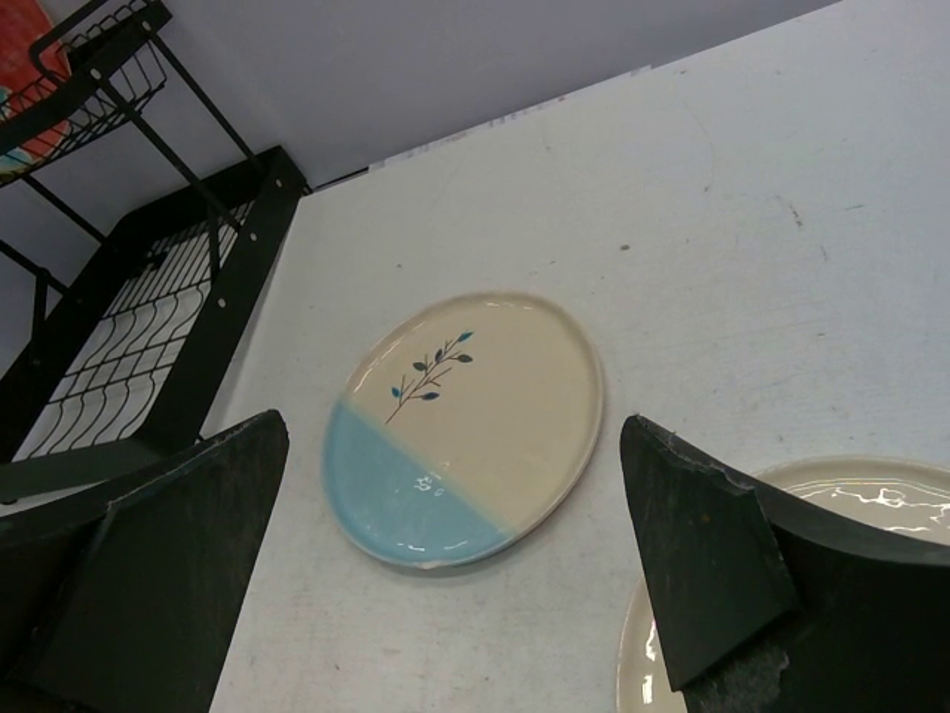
Give me the width of the plate located at (463, 430), please. (in mm) No need to be exact. Say it as you would aloud.
Answer: Two hundred three millimetres.
how far away is the plate located at (463, 430) from the camera in this shot
(in mm) No need to be exact. Say it as you would aloud.
Answer: Three hundred eighty-eight millimetres.
